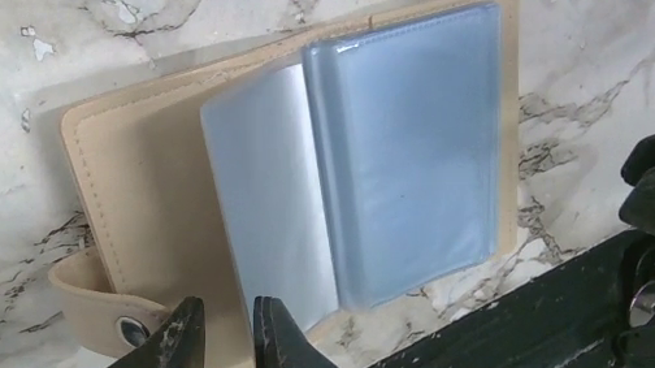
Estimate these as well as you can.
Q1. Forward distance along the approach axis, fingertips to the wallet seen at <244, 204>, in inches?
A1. about 1.2 inches

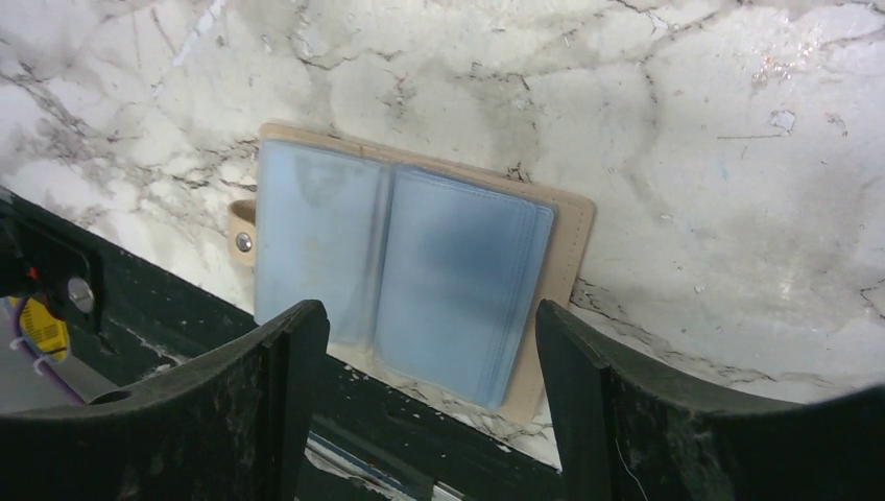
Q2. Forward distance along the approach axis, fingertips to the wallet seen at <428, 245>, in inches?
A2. about 1.8 inches

